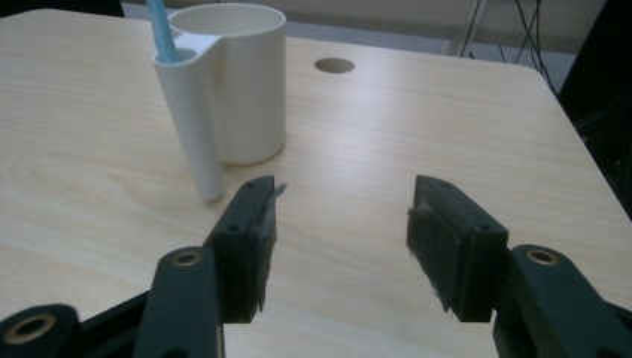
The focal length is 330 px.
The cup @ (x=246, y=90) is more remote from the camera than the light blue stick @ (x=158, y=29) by 6cm.
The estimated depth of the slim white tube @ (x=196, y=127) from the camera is 18cm.
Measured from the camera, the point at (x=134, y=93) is 33cm away.
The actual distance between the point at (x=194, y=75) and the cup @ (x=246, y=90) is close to 5cm.
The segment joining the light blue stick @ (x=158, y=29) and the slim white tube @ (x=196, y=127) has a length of 5cm.
